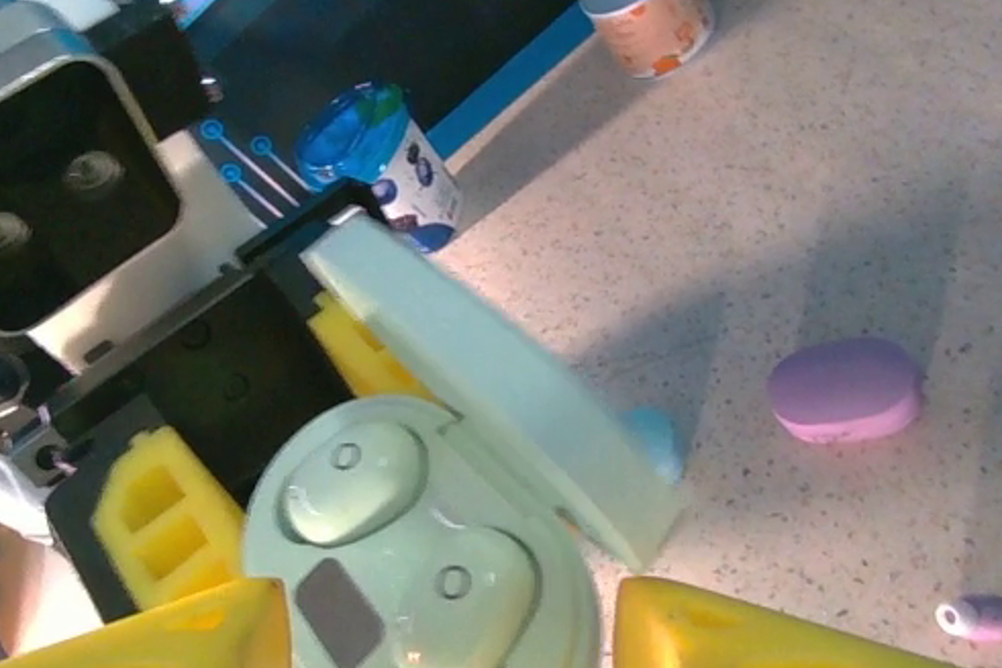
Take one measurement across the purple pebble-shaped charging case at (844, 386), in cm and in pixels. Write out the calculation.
Physical size ≈ 4.3 cm
Edge pixels: (842, 341), (848, 441)
Size in the image = sqrt((848 - 842)^2 + (441 - 341)^2) = 100 px
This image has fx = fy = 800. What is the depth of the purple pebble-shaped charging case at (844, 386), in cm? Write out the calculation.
Depth = focal length * physical size / size in the image = 800 * 4.3 / 100 = 34.4 cm
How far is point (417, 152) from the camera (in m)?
0.561
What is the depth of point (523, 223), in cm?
56.0
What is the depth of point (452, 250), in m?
0.591
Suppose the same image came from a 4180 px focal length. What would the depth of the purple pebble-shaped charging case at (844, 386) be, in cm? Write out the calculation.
Depth = focal length * physical size / size in the image = 4180 * 4.3 / 100 = 179.7 cm
